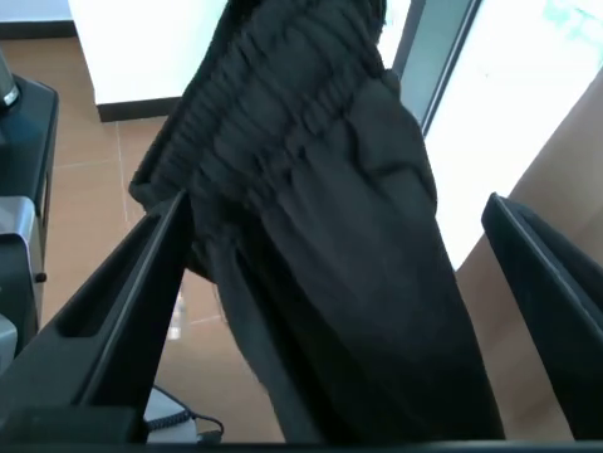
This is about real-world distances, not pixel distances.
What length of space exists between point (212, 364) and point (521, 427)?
782 millimetres

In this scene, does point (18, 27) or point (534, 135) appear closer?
point (534, 135)

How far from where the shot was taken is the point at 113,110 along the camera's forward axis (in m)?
1.75

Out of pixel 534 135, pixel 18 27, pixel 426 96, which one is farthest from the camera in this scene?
pixel 18 27

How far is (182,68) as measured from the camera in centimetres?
176.5

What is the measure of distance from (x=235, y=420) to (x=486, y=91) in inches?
42.53

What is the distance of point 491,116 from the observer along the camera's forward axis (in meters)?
1.04

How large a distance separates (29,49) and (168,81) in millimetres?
817

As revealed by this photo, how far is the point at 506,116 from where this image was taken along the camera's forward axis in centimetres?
98.7

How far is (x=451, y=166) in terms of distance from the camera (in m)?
1.26

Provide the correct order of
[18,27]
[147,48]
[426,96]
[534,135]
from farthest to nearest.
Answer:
[18,27] > [147,48] > [426,96] > [534,135]

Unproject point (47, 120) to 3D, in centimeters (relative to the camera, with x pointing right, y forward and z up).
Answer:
(-30.9, 49.1, 12.9)

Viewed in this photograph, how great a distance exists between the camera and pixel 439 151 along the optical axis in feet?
4.24

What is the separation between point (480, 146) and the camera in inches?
43.59

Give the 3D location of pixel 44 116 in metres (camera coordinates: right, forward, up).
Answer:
(-0.313, 0.492, 0.134)

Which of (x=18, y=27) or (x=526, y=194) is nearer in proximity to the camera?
(x=526, y=194)

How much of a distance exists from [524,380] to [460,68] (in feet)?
2.67

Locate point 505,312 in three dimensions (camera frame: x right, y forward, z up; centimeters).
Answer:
(43.8, 85.5, -18.4)

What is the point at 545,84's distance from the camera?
86.0 cm

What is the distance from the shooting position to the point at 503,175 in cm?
104.6

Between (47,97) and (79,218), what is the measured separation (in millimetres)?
989

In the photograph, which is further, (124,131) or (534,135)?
(124,131)

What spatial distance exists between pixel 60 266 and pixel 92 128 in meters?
0.68
